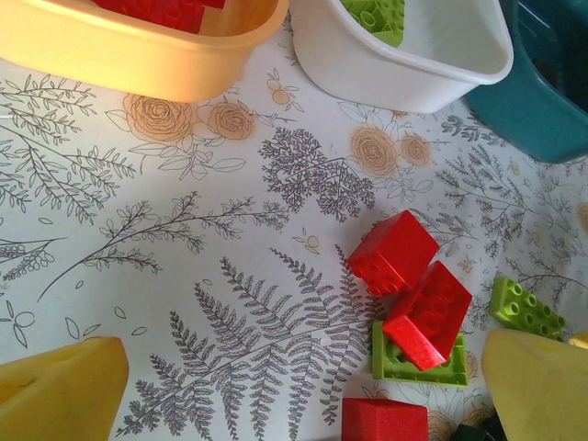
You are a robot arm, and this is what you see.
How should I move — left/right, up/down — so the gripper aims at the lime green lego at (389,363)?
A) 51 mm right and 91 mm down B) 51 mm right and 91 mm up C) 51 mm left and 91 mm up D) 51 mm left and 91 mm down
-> A)
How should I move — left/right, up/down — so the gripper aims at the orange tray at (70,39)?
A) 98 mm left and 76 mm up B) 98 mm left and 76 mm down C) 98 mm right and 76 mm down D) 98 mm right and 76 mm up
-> A)
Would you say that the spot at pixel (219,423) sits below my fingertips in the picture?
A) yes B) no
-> A)
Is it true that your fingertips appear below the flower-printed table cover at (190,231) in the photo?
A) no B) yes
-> B)
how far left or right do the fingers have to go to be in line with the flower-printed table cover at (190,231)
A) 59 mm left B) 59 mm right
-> A)
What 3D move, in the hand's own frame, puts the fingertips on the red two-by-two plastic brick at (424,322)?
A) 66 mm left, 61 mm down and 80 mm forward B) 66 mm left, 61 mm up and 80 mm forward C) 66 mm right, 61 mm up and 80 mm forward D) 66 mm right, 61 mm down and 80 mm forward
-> D)
